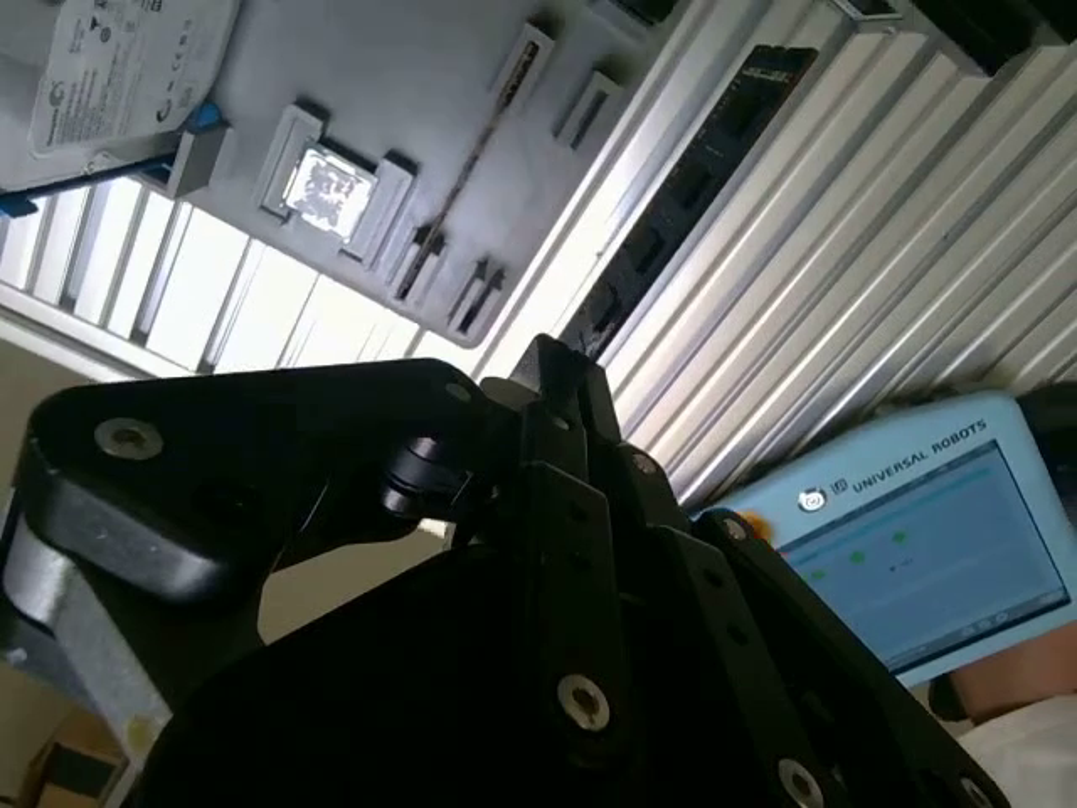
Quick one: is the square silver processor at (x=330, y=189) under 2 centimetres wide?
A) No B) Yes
A)

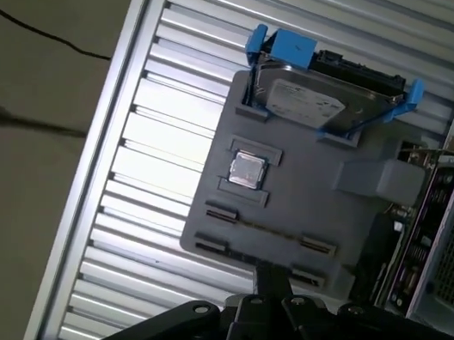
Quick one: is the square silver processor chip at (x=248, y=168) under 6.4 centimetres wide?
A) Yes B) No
A)

